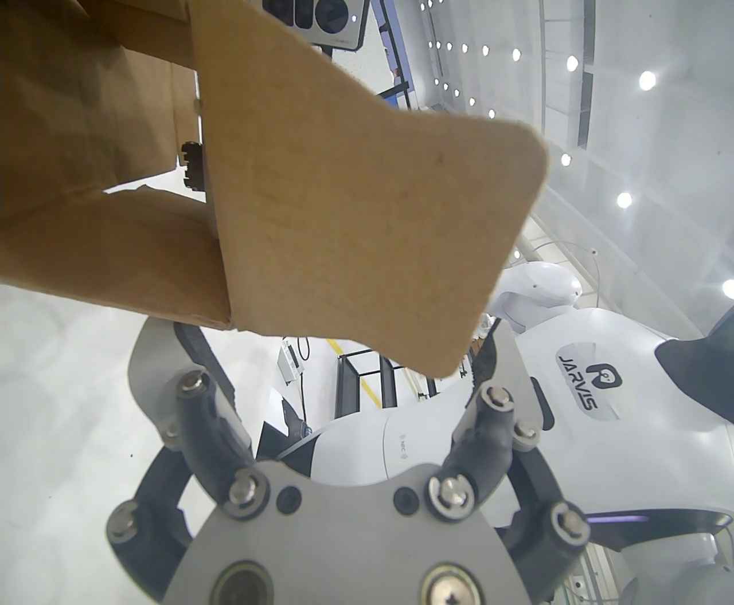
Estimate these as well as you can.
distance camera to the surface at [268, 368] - 0.500 m
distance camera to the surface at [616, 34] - 2.525 m
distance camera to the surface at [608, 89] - 2.909 m
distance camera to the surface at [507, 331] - 0.111 m
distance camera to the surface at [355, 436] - 0.542 m
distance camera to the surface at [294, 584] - 0.045 m
